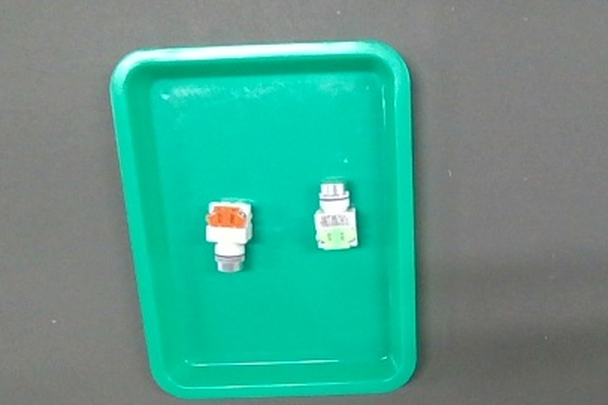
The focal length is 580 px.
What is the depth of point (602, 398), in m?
0.613
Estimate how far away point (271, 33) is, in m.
0.521
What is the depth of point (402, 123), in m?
0.514
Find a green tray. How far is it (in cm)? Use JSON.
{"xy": [251, 124], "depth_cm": 54.0}
